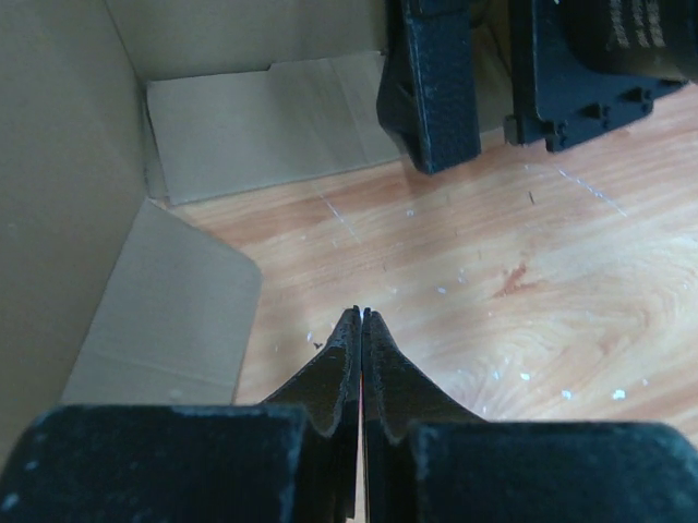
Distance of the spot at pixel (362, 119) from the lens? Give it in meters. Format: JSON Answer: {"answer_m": 0.240}
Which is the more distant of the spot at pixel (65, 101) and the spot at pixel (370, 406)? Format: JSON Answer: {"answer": "spot at pixel (65, 101)"}
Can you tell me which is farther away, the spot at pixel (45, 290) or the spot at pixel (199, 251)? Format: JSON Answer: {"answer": "spot at pixel (199, 251)"}
